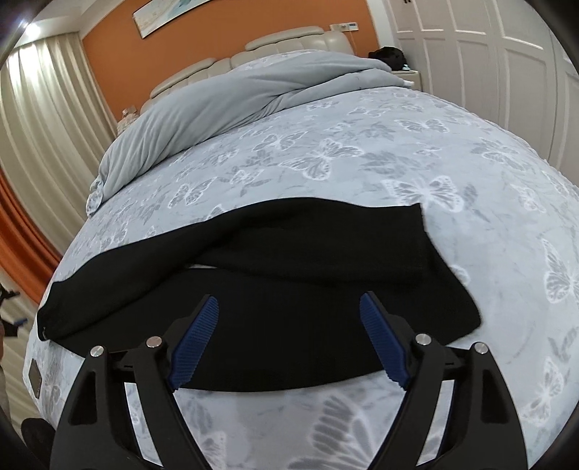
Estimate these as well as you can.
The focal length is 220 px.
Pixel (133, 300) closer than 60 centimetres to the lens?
yes
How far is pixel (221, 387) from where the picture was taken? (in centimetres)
roughly 16.5 centimetres
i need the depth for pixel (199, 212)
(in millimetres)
roughly 405 millimetres
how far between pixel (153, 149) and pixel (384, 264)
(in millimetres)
roughly 982 millimetres
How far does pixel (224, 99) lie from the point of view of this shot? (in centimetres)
roughly 73.5 centimetres
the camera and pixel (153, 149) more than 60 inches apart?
no
